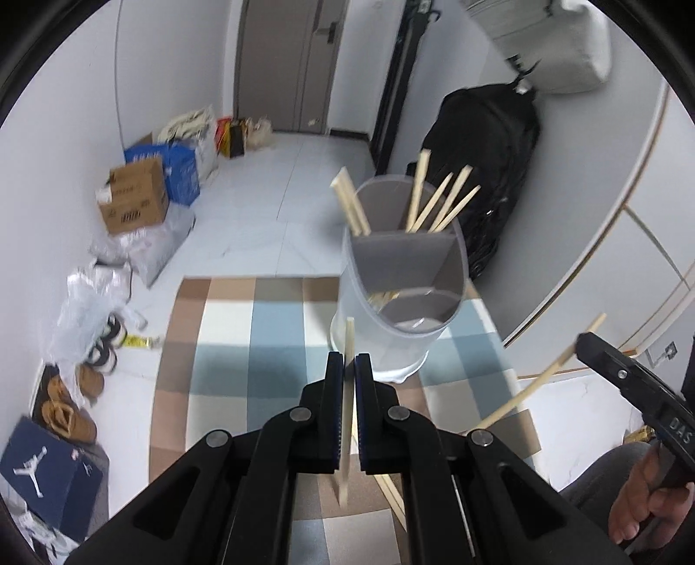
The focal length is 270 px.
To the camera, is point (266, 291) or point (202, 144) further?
point (202, 144)

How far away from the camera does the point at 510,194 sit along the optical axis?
36.6 cm

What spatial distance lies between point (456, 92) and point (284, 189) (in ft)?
3.68

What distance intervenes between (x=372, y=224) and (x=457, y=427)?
0.23m

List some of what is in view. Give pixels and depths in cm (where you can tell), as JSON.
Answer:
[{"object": "worktop", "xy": [261, 330], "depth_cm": 29.8}, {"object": "single pale wooden chopstick", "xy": [348, 391]}]

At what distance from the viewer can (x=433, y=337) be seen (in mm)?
220

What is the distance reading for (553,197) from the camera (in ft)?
1.04

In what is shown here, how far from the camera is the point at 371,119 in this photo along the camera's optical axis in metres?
1.99

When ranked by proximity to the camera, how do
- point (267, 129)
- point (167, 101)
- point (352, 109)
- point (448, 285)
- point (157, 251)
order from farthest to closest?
point (352, 109) > point (267, 129) > point (167, 101) > point (157, 251) > point (448, 285)

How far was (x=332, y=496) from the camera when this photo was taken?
0.19 metres

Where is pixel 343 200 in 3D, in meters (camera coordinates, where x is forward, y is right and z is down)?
(0.180, -0.002, -0.068)

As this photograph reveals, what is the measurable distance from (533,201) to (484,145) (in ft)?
0.46

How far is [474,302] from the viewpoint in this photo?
38.4 cm

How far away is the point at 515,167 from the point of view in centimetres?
32.0

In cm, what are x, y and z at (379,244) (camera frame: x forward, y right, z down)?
(21.2, 2.6, -4.2)

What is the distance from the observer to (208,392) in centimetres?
23.7

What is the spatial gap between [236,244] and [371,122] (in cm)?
180.8

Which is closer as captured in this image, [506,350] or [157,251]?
[506,350]
